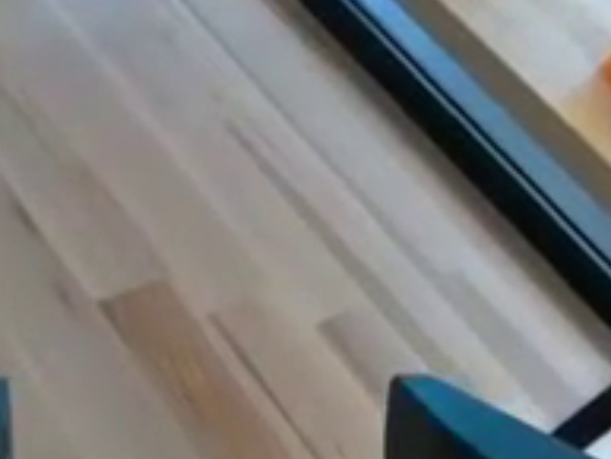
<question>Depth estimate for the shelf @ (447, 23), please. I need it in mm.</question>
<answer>It's 354 millimetres away.</answer>
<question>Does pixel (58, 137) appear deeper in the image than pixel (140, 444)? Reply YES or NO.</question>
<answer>YES</answer>
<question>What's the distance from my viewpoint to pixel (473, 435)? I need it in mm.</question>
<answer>It's roughly 91 millimetres from the lens.</answer>
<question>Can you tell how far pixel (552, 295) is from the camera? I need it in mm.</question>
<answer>Somewhere near 560 millimetres.</answer>
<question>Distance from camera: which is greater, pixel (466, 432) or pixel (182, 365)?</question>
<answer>The more distant is pixel (182, 365).</answer>
